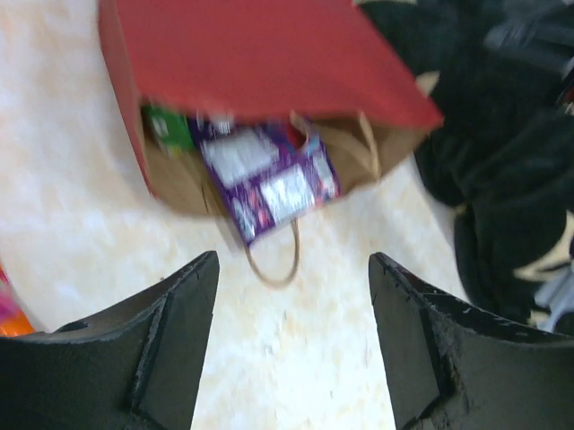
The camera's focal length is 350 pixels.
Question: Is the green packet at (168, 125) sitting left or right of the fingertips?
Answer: left

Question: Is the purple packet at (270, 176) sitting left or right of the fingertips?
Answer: left

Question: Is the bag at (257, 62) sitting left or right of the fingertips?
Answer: left

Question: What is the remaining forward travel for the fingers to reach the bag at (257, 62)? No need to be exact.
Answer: roughly 22 centimetres

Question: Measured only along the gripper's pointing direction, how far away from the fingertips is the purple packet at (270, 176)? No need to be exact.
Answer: roughly 21 centimetres

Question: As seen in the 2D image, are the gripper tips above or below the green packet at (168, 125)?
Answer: below

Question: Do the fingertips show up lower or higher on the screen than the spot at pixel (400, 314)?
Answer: higher

